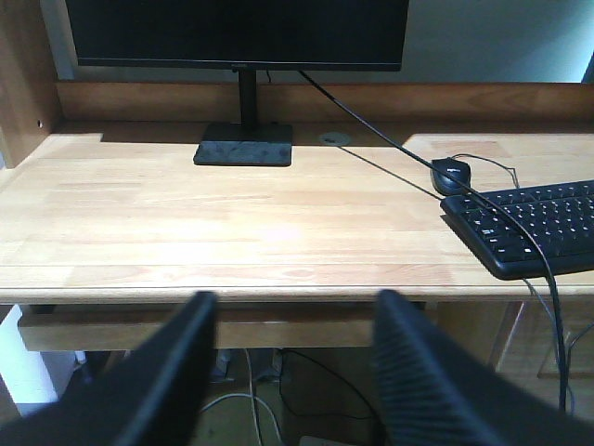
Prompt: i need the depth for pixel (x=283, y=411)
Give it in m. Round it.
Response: 1.21 meters.

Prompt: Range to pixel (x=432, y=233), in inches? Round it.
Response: 25 inches.

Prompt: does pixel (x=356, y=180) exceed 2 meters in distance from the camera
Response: No.

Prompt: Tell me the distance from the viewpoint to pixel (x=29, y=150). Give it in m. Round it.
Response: 0.81 meters.

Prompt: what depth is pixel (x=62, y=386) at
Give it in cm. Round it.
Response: 111 centimeters.

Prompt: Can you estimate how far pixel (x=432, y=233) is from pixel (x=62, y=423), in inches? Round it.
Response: 24 inches.

